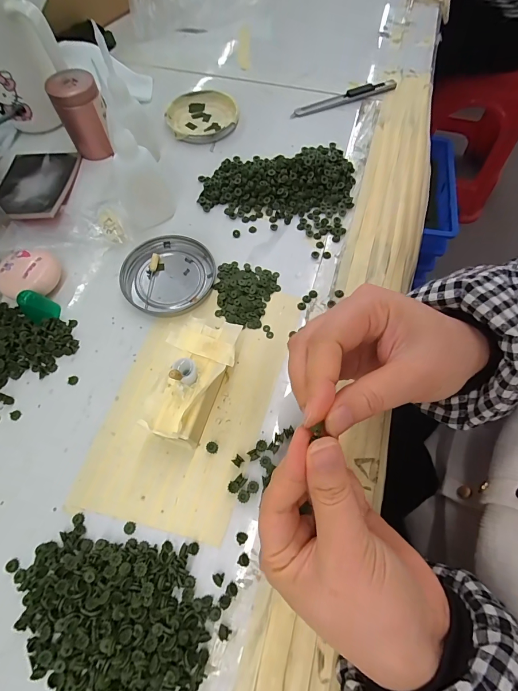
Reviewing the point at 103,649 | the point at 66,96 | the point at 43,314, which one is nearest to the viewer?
the point at 103,649

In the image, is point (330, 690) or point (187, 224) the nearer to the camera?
point (330, 690)

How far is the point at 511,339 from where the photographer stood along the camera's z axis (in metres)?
0.190

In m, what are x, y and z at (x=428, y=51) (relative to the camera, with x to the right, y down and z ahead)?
(0.223, -0.386, 0.452)

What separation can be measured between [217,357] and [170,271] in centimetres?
11.4

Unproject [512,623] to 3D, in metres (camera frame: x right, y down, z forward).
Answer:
(0.118, 0.130, 0.160)

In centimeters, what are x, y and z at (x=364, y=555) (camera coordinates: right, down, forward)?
(4.7, 9.3, 15.3)

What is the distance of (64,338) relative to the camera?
274 millimetres

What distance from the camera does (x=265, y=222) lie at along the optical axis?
0.328 metres

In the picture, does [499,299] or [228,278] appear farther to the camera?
[228,278]

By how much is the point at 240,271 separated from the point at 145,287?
8.4 cm

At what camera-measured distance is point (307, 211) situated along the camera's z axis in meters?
0.333

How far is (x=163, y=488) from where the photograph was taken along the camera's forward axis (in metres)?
0.232

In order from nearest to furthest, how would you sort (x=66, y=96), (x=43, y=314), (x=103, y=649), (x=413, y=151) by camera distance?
(x=103, y=649) < (x=43, y=314) < (x=66, y=96) < (x=413, y=151)

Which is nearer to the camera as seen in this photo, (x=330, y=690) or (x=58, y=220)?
(x=330, y=690)

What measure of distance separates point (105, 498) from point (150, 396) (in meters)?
0.076

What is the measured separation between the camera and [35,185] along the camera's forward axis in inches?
13.29

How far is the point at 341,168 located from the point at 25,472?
37.6cm

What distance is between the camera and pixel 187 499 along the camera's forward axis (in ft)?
0.753

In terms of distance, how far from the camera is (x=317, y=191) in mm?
335

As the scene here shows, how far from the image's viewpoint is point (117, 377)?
265mm

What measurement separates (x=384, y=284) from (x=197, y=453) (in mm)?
206
